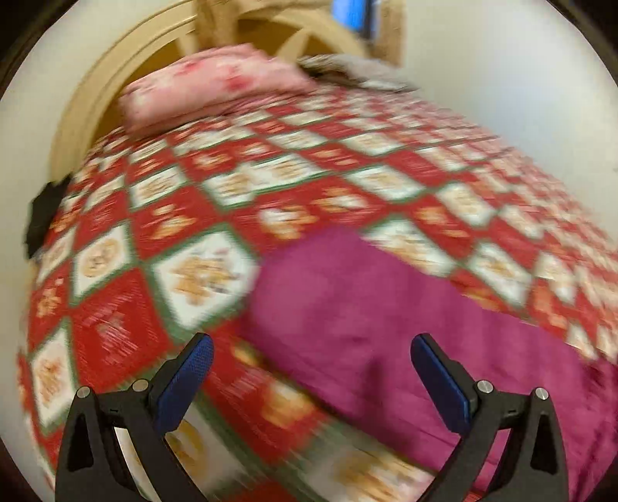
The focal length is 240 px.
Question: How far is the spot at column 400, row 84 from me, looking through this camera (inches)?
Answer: 37.1 in.

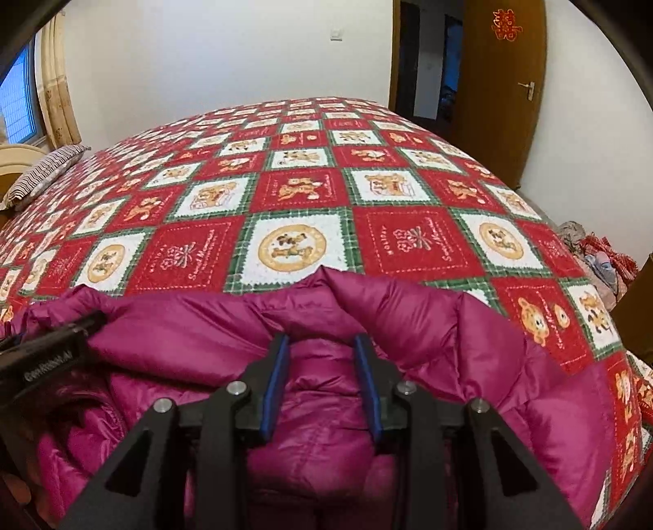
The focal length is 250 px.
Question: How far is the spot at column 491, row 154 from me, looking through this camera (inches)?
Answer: 59.5 in.

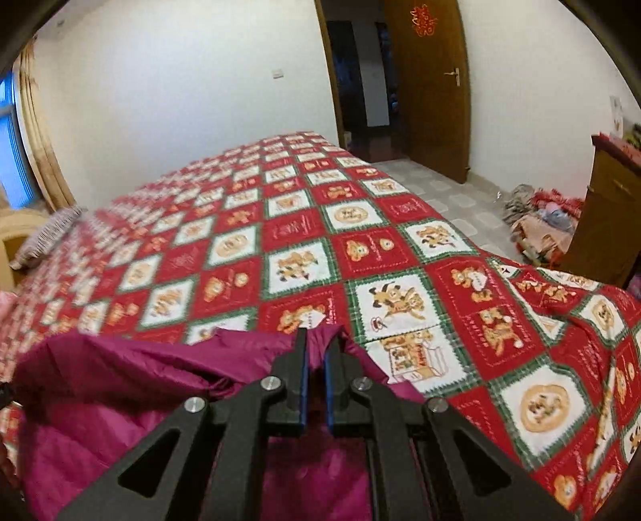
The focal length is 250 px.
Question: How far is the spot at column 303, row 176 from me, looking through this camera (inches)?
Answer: 21.3 in.

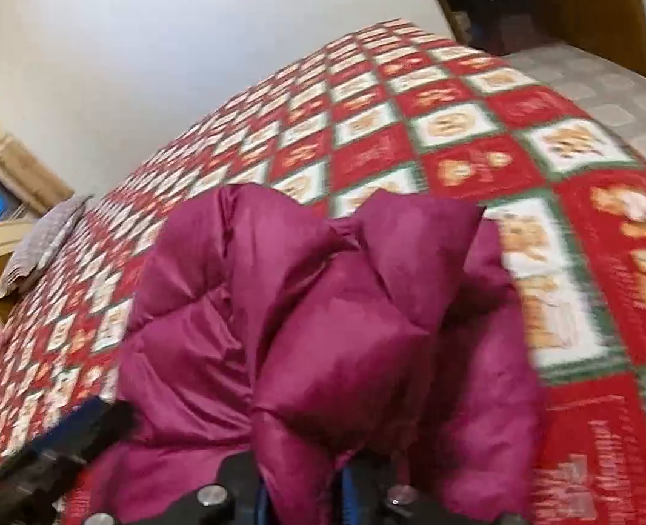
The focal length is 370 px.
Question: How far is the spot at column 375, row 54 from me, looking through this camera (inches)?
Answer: 28.6 in.

